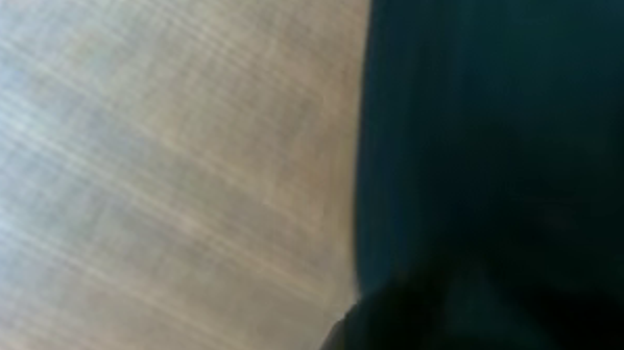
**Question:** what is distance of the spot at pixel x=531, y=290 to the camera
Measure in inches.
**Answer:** 6.8 inches

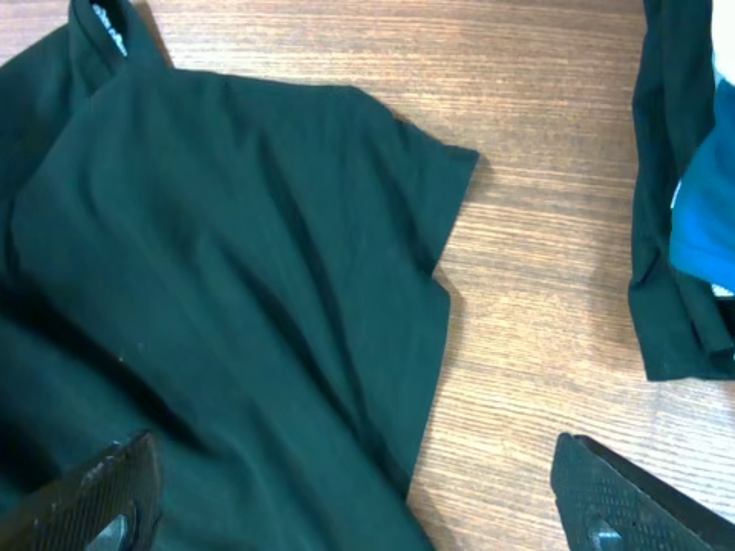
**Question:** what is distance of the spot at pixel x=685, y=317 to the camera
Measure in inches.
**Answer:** 9.5 inches

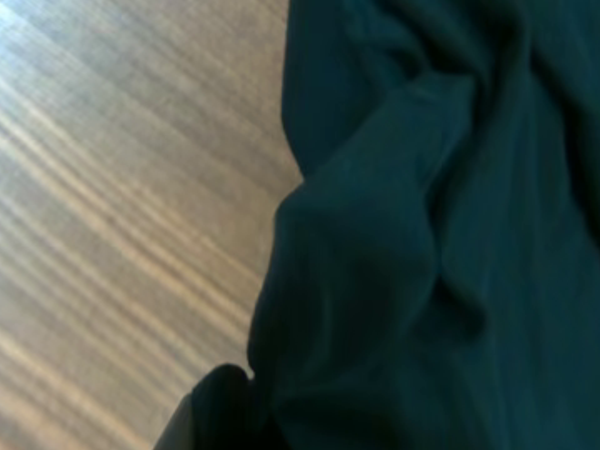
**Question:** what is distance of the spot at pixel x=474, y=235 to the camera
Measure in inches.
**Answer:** 10.8 inches

